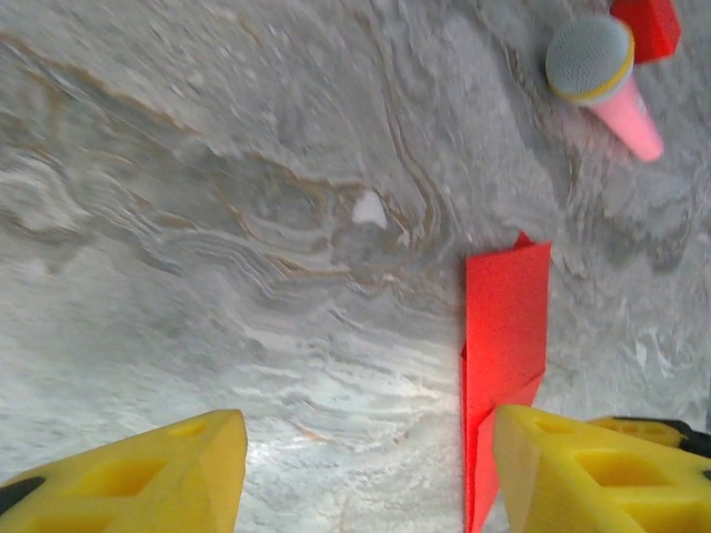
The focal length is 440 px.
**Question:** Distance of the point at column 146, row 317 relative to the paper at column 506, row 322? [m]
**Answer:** The distance is about 0.213 meters.

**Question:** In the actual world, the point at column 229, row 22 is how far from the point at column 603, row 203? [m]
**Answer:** About 0.323 meters.

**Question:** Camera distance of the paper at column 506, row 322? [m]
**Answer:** It's 0.283 meters away.

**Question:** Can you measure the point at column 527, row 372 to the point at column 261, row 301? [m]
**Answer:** About 0.211 meters.

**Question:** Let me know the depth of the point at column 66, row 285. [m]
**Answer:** The depth is 0.147 meters.

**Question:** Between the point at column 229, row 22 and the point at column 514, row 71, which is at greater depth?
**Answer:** I'd go with the point at column 514, row 71.

